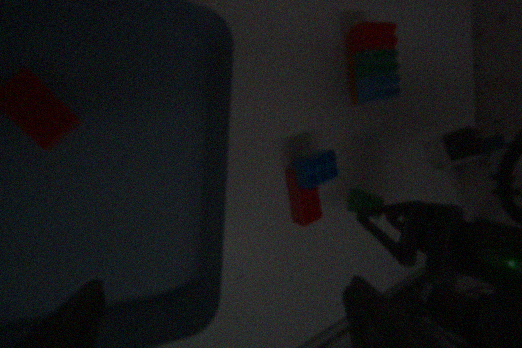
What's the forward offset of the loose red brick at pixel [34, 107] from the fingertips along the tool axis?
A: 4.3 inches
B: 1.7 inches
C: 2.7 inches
A
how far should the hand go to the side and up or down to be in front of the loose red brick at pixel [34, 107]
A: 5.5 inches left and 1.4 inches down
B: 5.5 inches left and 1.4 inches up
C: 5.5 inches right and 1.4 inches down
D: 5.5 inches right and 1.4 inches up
B
